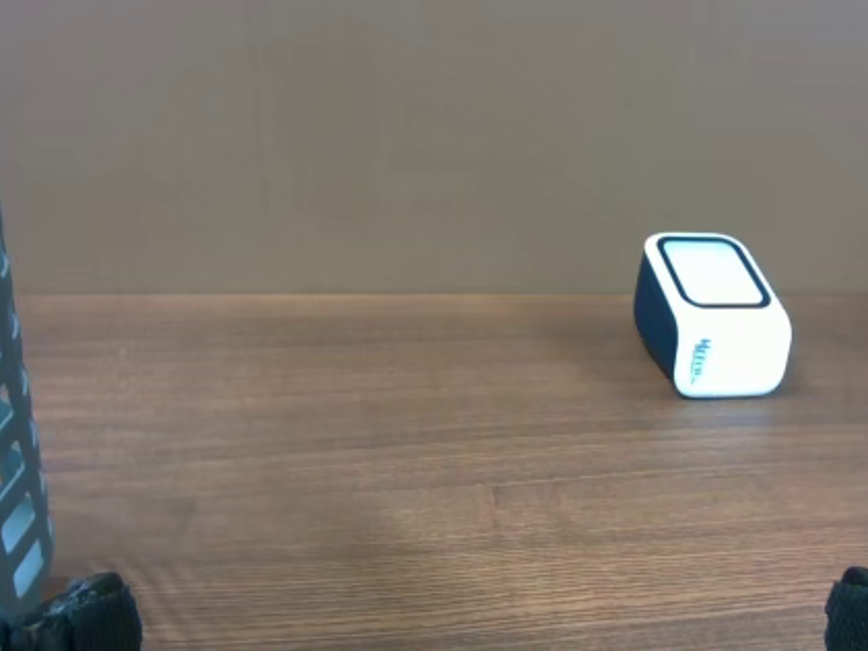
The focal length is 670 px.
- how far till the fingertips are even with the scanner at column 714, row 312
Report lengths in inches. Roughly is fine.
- 15 in in the pointing direction.
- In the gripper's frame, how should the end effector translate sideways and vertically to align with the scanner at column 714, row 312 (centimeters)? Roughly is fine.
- You'd move 16 cm to the right and 10 cm down.
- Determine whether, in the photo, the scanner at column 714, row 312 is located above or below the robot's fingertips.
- The scanner at column 714, row 312 appears above the robot's fingertips in the photo.
